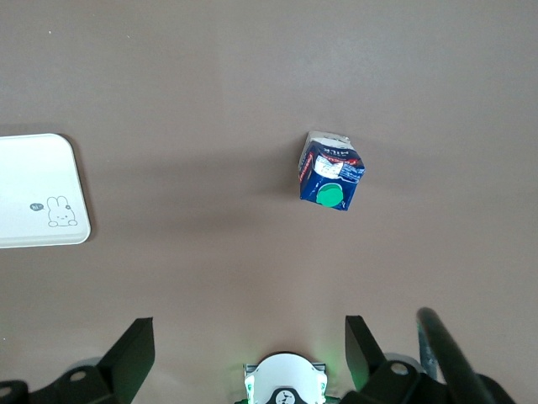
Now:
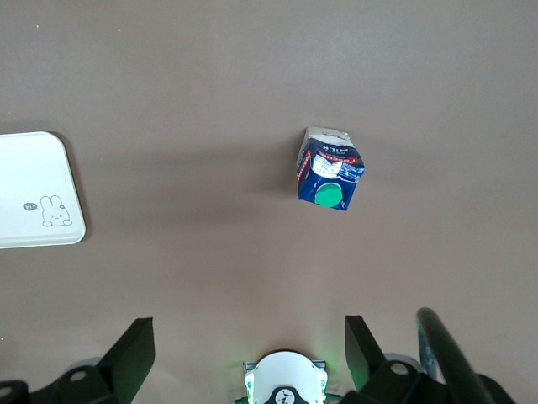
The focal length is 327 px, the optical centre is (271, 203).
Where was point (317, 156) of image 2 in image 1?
[319, 157]
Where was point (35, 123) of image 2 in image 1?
[45, 125]
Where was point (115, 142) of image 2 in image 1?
[122, 144]
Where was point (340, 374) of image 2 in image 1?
[339, 377]
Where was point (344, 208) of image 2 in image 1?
[344, 208]
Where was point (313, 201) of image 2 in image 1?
[314, 201]
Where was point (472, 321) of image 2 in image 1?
[470, 324]
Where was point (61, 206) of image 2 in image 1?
[67, 207]
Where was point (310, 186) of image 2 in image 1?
[312, 186]
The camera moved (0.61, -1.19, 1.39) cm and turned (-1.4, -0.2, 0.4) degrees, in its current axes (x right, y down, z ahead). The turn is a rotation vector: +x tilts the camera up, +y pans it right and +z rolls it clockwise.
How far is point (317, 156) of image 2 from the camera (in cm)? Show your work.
In image 1: (319, 157)
Lens distortion: small
Without the rotation = (319, 157) rotated by (1.4, 0.2, -0.4) degrees = (320, 148)
Parallax in y = 148 - 156 = -8 px, too small to triangulate
Depth ≈ 39.2 cm
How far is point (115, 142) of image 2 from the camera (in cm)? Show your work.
In image 1: (122, 144)
Lens distortion: small
Without the rotation = (122, 144) rotated by (1.4, 0.2, -0.4) degrees = (122, 137)
Parallax in x = 122 - 115 = 7 px, too small to triangulate
Depth ≈ 58.9 cm
